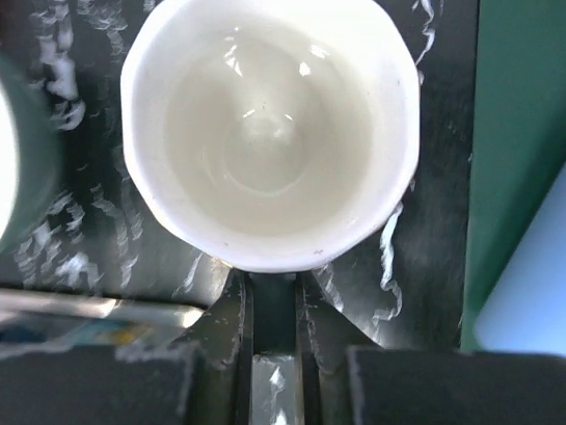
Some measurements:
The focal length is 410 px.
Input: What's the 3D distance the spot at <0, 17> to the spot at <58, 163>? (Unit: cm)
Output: approximately 12.4cm
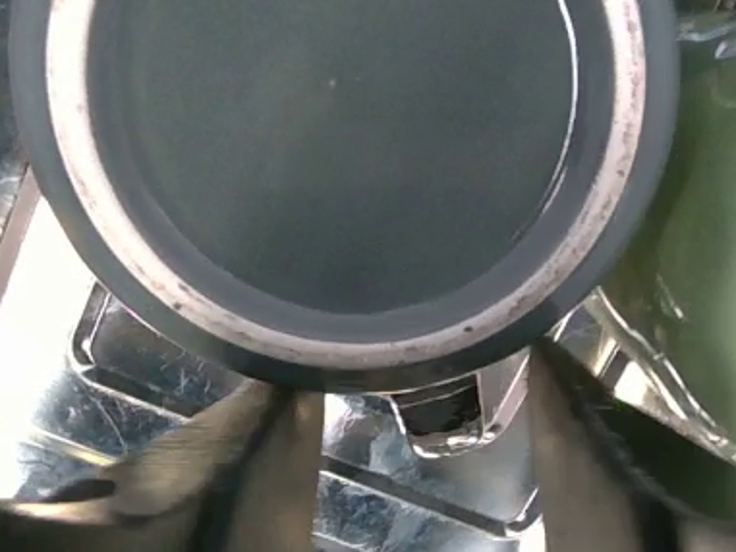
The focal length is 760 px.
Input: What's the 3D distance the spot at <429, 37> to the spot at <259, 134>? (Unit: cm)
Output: approximately 2.3cm
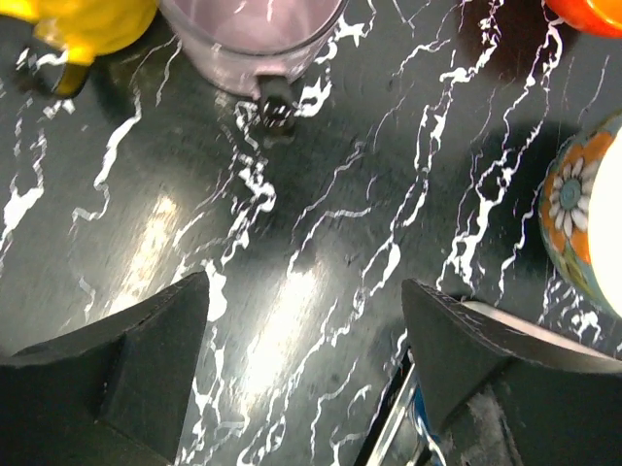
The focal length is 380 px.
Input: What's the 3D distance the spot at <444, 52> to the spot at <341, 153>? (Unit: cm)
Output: approximately 10.1cm
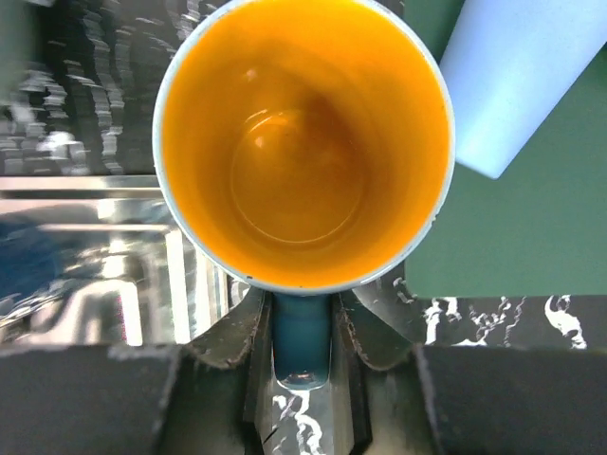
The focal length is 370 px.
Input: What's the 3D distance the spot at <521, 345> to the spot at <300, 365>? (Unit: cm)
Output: approximately 25.0cm
